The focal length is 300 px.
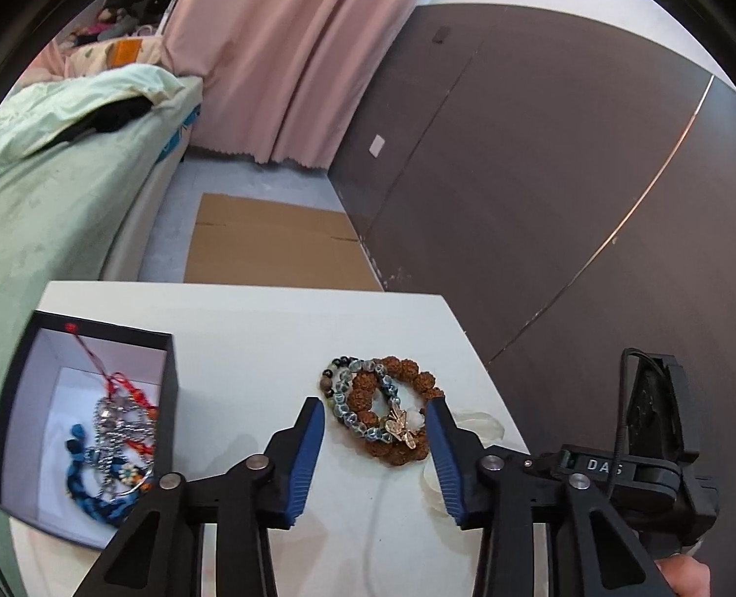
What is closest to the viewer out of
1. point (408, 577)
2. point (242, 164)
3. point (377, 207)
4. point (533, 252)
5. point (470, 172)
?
point (408, 577)

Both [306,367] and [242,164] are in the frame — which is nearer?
[306,367]

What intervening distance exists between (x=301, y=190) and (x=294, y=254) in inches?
21.19

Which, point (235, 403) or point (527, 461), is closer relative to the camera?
point (527, 461)

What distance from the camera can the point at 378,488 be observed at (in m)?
0.18

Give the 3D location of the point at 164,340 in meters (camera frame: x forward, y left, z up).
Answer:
(0.131, 0.107, -0.019)

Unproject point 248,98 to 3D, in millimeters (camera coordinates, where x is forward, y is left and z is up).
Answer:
(1116, 558, 956)

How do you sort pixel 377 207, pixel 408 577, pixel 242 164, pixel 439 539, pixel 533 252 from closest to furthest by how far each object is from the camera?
pixel 408 577 → pixel 439 539 → pixel 533 252 → pixel 377 207 → pixel 242 164

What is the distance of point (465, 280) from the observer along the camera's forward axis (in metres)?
0.79

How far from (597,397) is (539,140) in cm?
60.0

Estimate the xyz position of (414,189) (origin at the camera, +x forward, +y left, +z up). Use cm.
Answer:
(98.8, -15.9, 37.8)

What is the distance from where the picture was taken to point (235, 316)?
22.9 cm

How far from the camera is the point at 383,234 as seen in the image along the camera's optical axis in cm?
113.5

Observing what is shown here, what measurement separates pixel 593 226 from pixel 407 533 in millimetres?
627

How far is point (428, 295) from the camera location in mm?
362

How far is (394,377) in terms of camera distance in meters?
0.24

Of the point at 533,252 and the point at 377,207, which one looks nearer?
the point at 533,252

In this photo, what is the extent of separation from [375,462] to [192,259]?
882 mm

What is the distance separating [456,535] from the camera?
164mm

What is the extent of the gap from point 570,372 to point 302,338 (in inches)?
21.74

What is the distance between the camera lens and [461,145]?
80.8 centimetres

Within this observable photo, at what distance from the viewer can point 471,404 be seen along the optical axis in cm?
26.5

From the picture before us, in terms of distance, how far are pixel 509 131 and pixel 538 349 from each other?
1.874ft
